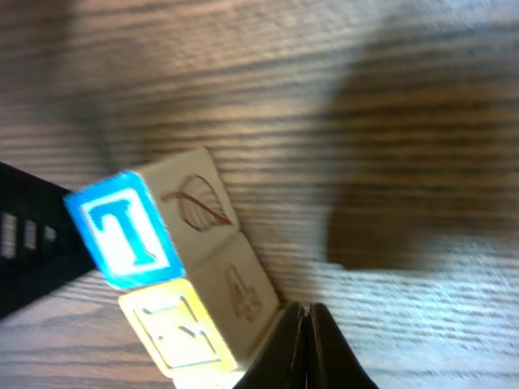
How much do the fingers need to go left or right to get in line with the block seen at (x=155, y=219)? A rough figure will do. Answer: Roughly 4cm to the left.
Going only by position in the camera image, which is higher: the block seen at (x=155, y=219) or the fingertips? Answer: The block seen at (x=155, y=219) is higher in the camera image.
